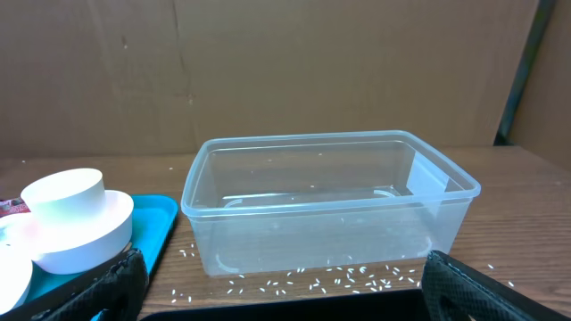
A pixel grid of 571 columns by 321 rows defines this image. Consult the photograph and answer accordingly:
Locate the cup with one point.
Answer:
[62, 195]

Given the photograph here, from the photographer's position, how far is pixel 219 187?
0.45 m

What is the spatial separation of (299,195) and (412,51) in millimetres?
363

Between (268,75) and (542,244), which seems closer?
(542,244)

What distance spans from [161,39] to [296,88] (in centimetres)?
26.9

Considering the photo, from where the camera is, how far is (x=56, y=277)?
0.32m

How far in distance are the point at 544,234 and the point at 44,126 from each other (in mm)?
897

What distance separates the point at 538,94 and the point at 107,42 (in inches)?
34.24

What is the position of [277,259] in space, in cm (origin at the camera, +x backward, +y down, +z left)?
(-32.4, 11.3, 0.6)

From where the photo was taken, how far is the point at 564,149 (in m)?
0.56

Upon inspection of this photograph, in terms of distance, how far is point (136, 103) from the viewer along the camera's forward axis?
1.927 ft

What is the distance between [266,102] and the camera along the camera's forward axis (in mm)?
596

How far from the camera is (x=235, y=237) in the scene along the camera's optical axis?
29.8cm

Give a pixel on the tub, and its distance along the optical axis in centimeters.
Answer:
(321, 205), 28.5 centimeters

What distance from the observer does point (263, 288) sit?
1.019 feet

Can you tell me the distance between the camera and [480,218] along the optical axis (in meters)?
0.42

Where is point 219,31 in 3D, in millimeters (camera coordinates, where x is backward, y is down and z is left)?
(-532, -236, 118)

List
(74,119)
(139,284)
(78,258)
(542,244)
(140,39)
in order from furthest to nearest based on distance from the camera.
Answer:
(74,119), (140,39), (542,244), (78,258), (139,284)

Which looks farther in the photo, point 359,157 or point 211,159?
point 359,157
